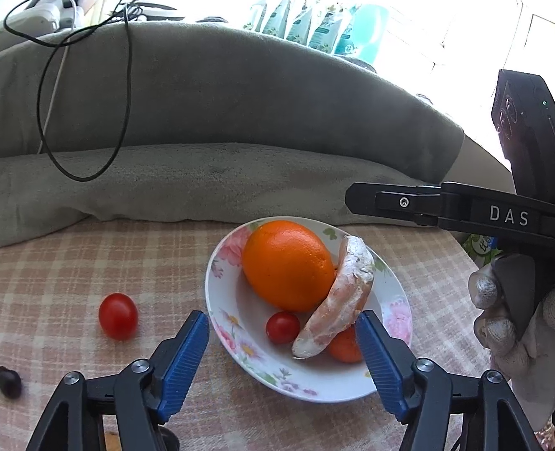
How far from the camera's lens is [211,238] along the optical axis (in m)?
0.258

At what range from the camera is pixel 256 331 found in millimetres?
176

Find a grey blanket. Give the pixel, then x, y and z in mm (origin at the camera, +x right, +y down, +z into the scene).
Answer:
(205, 144), at (-76, -85, 254)

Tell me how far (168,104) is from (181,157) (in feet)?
0.193

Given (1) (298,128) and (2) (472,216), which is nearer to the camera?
(2) (472,216)

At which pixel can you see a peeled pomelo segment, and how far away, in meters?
(340, 300), 0.164 meters

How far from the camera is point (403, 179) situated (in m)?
0.366

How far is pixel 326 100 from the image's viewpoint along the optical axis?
10.81 inches

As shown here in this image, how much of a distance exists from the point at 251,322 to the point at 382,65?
1.348m

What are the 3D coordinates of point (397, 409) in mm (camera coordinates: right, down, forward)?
(38, 57, 59)

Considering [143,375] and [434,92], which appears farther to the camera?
[434,92]

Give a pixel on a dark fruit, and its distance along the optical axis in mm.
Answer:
[171,441], 99 mm

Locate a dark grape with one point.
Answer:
[9,381]

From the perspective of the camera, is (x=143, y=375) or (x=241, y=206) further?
(x=241, y=206)

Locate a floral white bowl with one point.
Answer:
(392,300)

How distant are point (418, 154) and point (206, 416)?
44.3 centimetres

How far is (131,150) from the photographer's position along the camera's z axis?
0.719ft

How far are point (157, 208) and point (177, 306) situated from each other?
0.337 feet

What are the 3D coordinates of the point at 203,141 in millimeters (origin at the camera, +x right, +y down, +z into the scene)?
(-80, -93, 263)

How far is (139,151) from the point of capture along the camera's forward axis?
22.1cm

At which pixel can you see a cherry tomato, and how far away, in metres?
[282, 328], 0.173 metres

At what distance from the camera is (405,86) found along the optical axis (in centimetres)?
114.2

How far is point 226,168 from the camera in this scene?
0.252m
